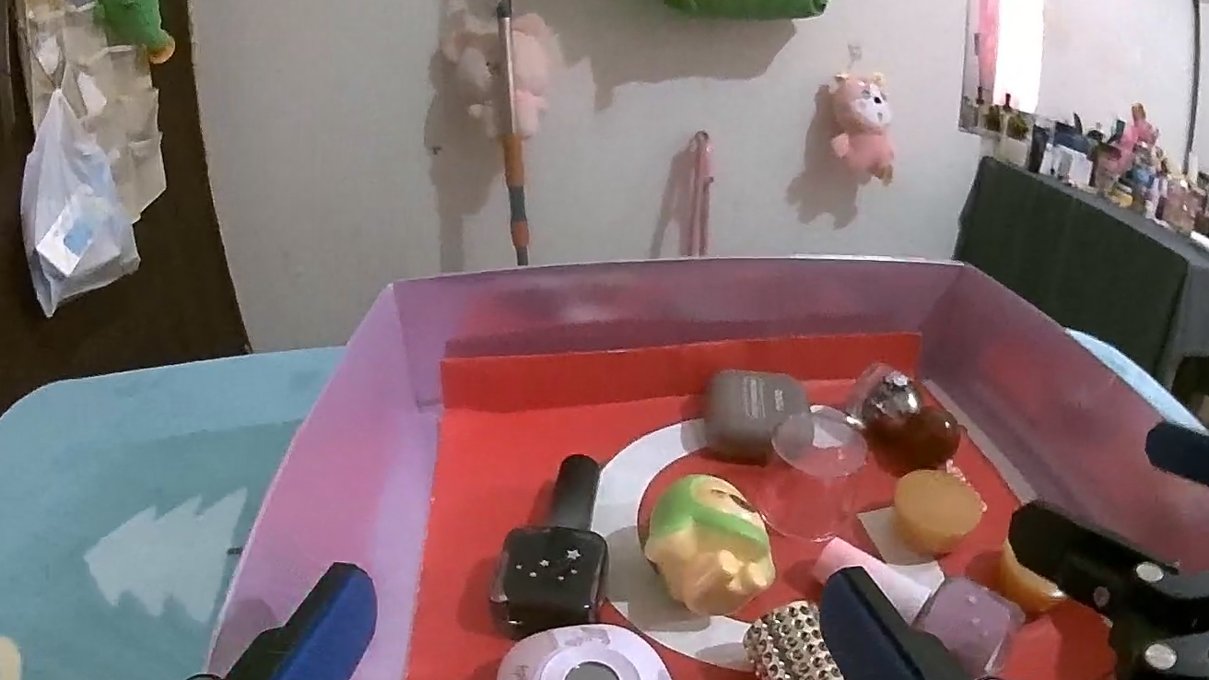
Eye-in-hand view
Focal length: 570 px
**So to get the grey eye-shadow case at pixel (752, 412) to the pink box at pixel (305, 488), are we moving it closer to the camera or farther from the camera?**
closer

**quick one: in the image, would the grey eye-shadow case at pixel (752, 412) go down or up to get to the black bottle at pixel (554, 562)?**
down

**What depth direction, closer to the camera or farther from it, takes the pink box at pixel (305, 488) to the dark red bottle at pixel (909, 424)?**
farther

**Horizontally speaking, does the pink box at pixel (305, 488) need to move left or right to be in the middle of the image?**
right

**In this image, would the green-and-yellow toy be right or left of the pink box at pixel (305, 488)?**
right

